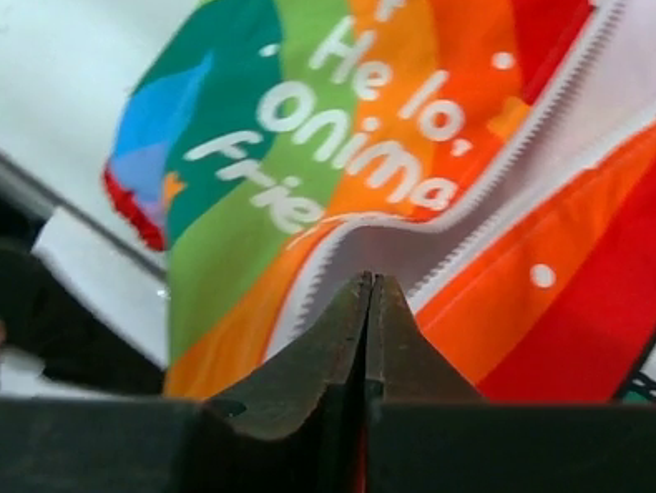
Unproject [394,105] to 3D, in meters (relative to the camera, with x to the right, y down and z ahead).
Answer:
(0.031, -0.065, 0.294)

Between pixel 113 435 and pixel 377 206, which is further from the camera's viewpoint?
pixel 377 206

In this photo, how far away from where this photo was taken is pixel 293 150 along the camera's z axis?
11.72 inches

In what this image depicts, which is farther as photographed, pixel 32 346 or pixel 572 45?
pixel 572 45

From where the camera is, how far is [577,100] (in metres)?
0.291

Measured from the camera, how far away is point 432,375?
0.087m

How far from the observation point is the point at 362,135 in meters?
0.294

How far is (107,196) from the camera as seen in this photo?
42.2 centimetres

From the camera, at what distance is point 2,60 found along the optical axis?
1.479ft

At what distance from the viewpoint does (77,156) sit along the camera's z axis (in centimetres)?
42.9

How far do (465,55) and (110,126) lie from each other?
233 millimetres

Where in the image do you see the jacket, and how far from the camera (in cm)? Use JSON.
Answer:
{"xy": [399, 62], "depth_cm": 29.5}

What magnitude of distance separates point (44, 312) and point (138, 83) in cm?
25.8

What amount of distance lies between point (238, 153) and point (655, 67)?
0.191 metres

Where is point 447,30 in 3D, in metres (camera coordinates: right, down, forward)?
(0.055, -0.099, 0.288)

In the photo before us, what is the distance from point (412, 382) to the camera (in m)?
0.085

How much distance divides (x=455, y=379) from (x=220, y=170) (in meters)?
0.217

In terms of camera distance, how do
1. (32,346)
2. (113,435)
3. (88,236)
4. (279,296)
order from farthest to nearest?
(88,236)
(279,296)
(32,346)
(113,435)
